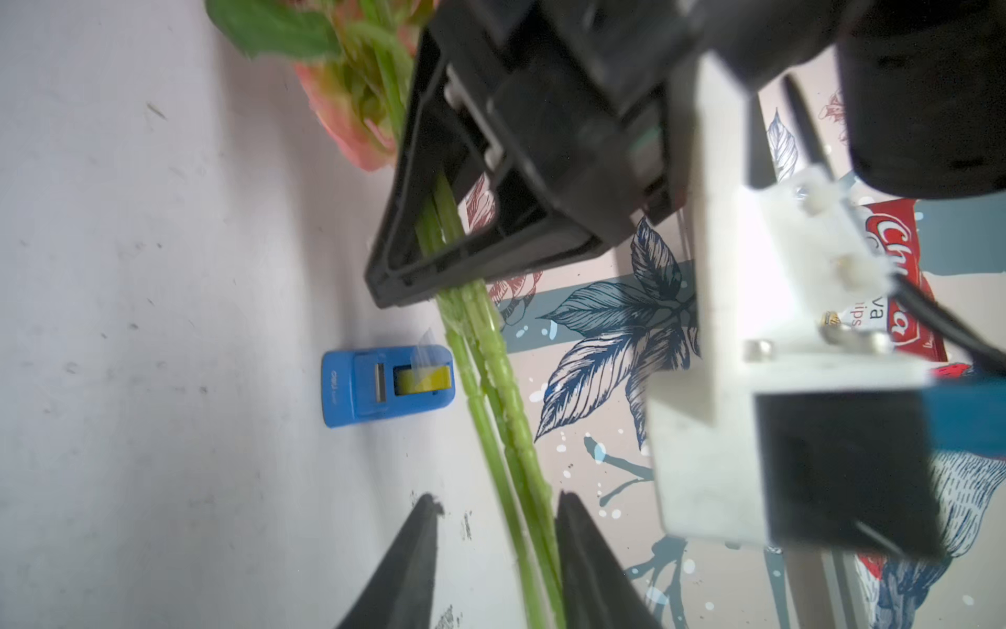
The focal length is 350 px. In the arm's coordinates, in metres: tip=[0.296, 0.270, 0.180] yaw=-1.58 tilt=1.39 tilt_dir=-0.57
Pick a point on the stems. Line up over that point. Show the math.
Stems: at (490, 381)
Where the gripper would land: (104, 511)
Offset right in the picture ≈ 0.001 m
Offset up in the picture ≈ 0.034 m
Picture right, in the arm's axes = (cos(yaw), sin(yaw)) = (cos(-1.58), sin(-1.58)) = (-0.009, -1.000)
Picture up, in the arm's axes = (-sin(yaw), cos(yaw)) = (1.000, -0.009)
Move = offset right × picture right + offset up × picture up = 0.001 × (-0.009, -1.000) + 0.034 × (1.000, -0.009) = (0.034, -0.001) m
New position = tip + move = (0.296, 0.270) + (0.034, -0.001) = (0.330, 0.269) m
Distance to move = √(0.034² + (-0.001)²) = 0.034 m
Lined up already (within 0.02 m)? 0.034 ≥ 0.02, so no
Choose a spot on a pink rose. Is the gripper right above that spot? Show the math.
Pink rose: at (348, 125)
Where the gripper would land: (104, 511)
Offset right in the picture ≈ -0.040 m, ignoring height (the point only appears right of the landing spot because of the viewpoint)
Offset up in the picture ≈ 0.123 m
Picture right, in the arm's axes = (cos(yaw), sin(yaw)) = (cos(-1.58), sin(-1.58)) = (-0.009, -1.000)
Picture up, in the arm's axes = (-sin(yaw), cos(yaw)) = (1.000, -0.009)
Move = offset right × picture right + offset up × picture up = -0.040 × (-0.009, -1.000) + 0.123 × (1.000, -0.009) = (0.123, 0.039) m
New position = tip + move = (0.296, 0.270) + (0.123, 0.039) = (0.419, 0.309) m
Distance to move = √(0.123² + 0.039²) = 0.129 m
Lined up (within 0.02 m)? 0.129 ≥ 0.02, so no
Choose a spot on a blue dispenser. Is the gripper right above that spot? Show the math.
Blue dispenser: at (386, 386)
Where the gripper would land: (104, 511)
Offset right in the picture ≈ 0.119 m
Offset up in the picture ≈ 0.084 m
Picture right, in the arm's axes = (cos(yaw), sin(yaw)) = (cos(-1.58), sin(-1.58)) = (-0.009, -1.000)
Picture up, in the arm's axes = (-sin(yaw), cos(yaw)) = (1.000, -0.009)
Move = offset right × picture right + offset up × picture up = 0.119 × (-0.009, -1.000) + 0.084 × (1.000, -0.009) = (0.083, -0.120) m
New position = tip + move = (0.296, 0.270) + (0.083, -0.120) = (0.379, 0.150) m
Distance to move = √(0.083² + (-0.120)²) = 0.146 m
Lined up (within 0.02 m)? 0.146 ≥ 0.02, so no
